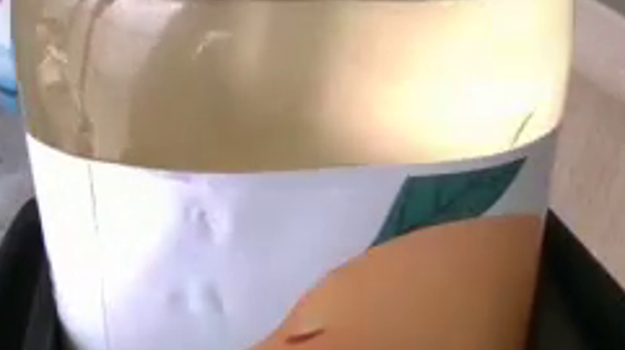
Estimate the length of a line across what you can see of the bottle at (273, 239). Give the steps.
True size ~ 5.5 cm
Opposite edges: (45, 239), (540, 239)
Apparent size = 540 - 45 = 495 px
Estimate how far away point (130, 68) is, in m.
0.081
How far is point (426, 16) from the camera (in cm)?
8.0
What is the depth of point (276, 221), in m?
0.081
